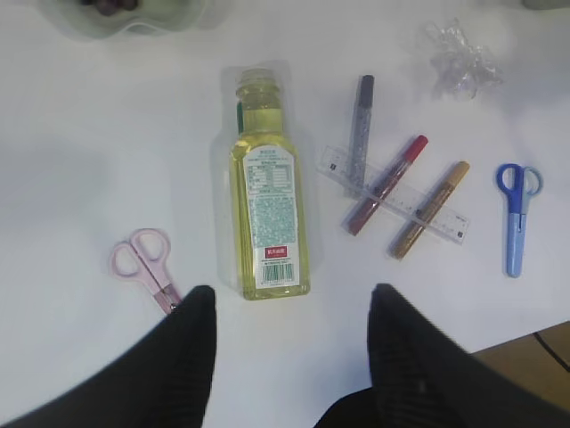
Operator: Is there more horizontal room between the pink scissors and the right edge of the photo than between it and the left edge?
Robot: yes
Operator: Is the pink scissors closer to the image's right edge than to its left edge?
Robot: no
